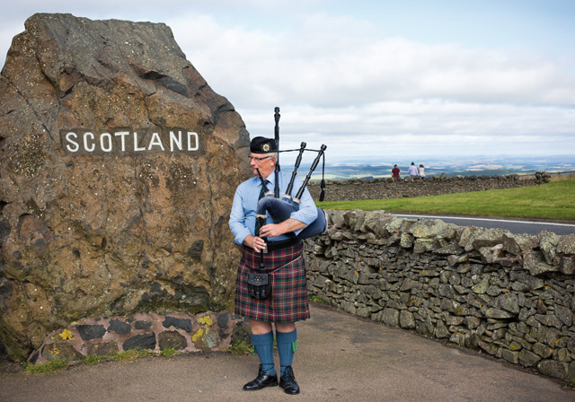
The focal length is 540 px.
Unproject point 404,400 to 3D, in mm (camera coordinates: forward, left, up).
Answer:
(5266, -1138, -1940)

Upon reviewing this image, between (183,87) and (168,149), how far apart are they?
0.77 m

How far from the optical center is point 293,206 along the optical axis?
5094mm

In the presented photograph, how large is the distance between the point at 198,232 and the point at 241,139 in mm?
1247

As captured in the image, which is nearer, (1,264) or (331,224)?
(1,264)

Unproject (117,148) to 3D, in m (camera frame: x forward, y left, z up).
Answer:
(6.11, 1.92, 0.59)

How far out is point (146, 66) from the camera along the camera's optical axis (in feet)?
20.6

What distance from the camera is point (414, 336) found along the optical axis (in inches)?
314

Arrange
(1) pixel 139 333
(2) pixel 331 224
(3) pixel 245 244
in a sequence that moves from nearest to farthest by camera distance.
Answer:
(3) pixel 245 244 → (1) pixel 139 333 → (2) pixel 331 224

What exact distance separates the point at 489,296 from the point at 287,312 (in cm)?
316

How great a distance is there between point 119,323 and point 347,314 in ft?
14.8

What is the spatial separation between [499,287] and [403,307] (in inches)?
73.9

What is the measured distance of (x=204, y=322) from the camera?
6484 mm

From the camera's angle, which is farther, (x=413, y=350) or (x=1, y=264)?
(x=413, y=350)

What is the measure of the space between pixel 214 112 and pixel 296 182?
1741mm

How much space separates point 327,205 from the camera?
23.1 metres

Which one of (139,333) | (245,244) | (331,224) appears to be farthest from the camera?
(331,224)

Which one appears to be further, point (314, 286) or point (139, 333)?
point (314, 286)

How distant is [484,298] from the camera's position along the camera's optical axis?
702 cm

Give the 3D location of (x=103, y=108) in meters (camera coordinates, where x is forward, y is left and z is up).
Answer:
(6.05, 2.05, 1.04)

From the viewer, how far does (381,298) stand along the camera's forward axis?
8.93 m

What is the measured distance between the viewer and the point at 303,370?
607cm

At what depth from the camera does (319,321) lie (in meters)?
8.83
